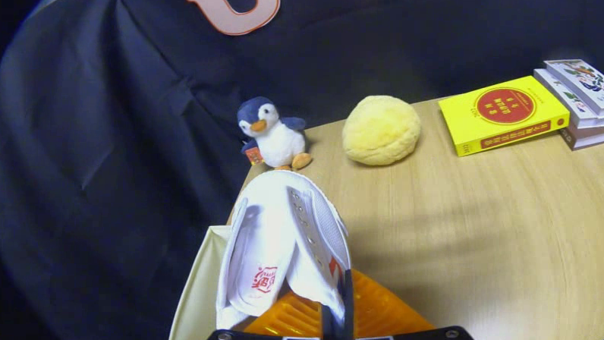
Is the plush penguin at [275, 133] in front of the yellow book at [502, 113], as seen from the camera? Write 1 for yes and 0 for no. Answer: 0
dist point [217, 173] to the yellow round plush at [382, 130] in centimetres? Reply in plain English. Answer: The yellow round plush at [382, 130] lies at a distance from point [217, 173] of about 74.2cm.
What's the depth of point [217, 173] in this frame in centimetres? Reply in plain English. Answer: Point [217, 173] appears at a camera distance of 97.5cm.
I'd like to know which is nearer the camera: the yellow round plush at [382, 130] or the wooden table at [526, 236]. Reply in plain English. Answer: Comparing how far the yellow round plush at [382, 130] and the wooden table at [526, 236] are from the camera, the nearer is the wooden table.
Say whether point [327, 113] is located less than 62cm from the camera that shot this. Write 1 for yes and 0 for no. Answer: 0
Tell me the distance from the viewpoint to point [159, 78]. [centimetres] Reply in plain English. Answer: Looking through the camera, point [159, 78] is about 76.3cm away.
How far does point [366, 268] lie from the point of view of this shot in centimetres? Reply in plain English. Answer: Point [366, 268] appears at a camera distance of 35.0cm.
